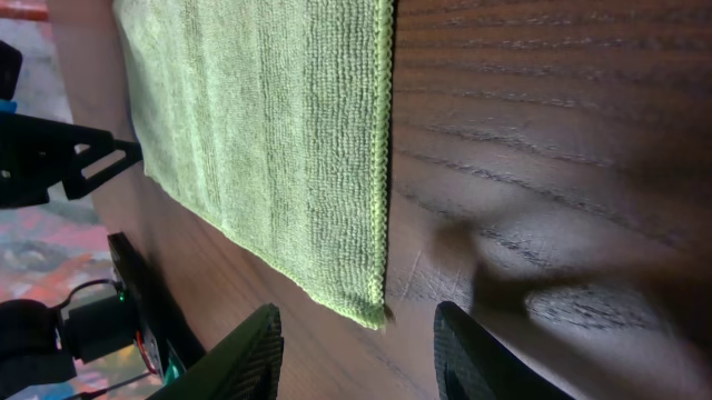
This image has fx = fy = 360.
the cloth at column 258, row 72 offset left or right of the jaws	4.0 centimeters to the left
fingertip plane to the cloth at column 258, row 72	8.7 centimeters
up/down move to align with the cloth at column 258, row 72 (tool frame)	5.6 centimeters up
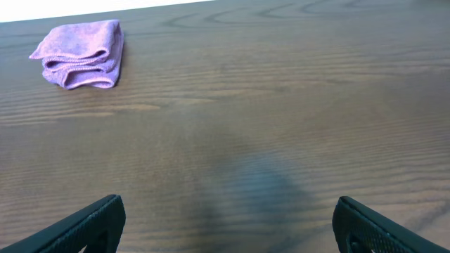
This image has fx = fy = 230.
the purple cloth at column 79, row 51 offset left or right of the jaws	21.5 centimeters to the left
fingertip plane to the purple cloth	27.3 centimeters
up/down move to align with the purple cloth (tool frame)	2.6 centimeters up
